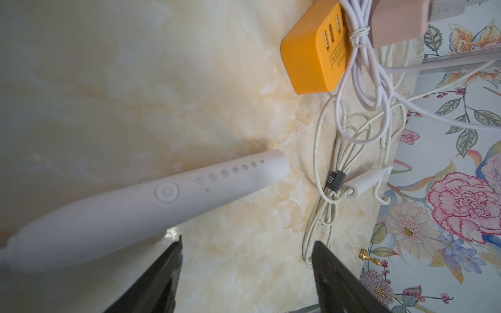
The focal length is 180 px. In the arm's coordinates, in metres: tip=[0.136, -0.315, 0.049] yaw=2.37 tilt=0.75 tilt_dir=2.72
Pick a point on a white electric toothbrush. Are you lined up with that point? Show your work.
White electric toothbrush: at (136, 206)
Spot straight below the gripper: (212, 219)
Gap right in the image ≈ -0.045 m
Gap up in the image ≈ 0.033 m
Image right, in the arm's axes = (cos(yaw), sin(yaw)) = (cos(2.37), sin(2.37)) = (-0.717, 0.697)
Image up, in the arm's axes = (-sin(yaw), cos(yaw)) = (-0.697, -0.717)
Move = gap right · image right + gap up · image up = -0.045 · (-0.717, 0.697) + 0.033 · (-0.697, -0.717) = (0.009, -0.055) m
Target = tip + move = (0.136, -0.315) + (0.009, -0.055) = (0.145, -0.370) m
Length of the move = √(0.009² + (-0.055)²) = 0.056 m
Lined up (within 0.02 m)? 0.056 ≥ 0.02, so no
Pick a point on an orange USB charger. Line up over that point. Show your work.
Orange USB charger: at (312, 54)
Spot straight below the gripper: (212, 219)
Gap right in the image ≈ 0.072 m
Gap up in the image ≈ 0.106 m
Image right, in the arm's axes = (cos(yaw), sin(yaw)) = (cos(2.37), sin(2.37)) = (-0.717, 0.697)
Image up, in the arm's axes = (-sin(yaw), cos(yaw)) = (-0.697, -0.717)
Move = gap right · image right + gap up · image up = 0.072 · (-0.717, 0.697) + 0.106 · (-0.697, -0.717) = (-0.126, -0.026) m
Target = tip + move = (0.136, -0.315) + (-0.126, -0.026) = (0.010, -0.341) m
Length of the move = √((-0.126)² + (-0.026)²) = 0.129 m
Lined up before the move (within 0.02 m)? 0.129 ≥ 0.02, so no
